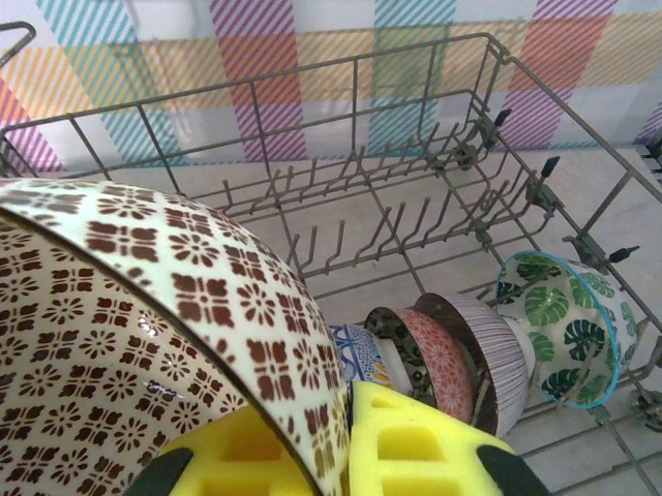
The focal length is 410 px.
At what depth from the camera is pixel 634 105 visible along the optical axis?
0.541 m

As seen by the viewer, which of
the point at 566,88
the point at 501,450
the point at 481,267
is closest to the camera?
the point at 501,450

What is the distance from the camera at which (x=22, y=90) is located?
487 millimetres

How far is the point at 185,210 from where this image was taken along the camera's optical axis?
71 millimetres

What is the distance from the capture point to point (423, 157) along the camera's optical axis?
0.507 metres

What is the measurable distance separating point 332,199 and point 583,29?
345 mm

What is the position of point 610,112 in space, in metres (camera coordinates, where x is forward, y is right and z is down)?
(0.547, 0.387, -0.187)

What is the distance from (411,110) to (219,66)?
9.66 inches

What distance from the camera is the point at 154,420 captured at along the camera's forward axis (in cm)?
12.7

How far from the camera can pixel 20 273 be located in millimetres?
104

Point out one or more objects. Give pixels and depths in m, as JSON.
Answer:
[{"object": "brown-lattice bowl", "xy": [155, 310], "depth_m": 0.047}]

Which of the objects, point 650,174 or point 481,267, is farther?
point 650,174

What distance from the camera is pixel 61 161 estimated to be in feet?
1.873

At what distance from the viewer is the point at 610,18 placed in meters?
0.449

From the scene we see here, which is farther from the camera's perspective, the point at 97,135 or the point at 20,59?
the point at 97,135

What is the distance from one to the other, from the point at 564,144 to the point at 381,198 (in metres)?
0.308

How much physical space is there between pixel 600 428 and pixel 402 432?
0.372 m

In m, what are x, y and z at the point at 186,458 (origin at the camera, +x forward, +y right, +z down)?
(0.060, -0.021, 0.031)
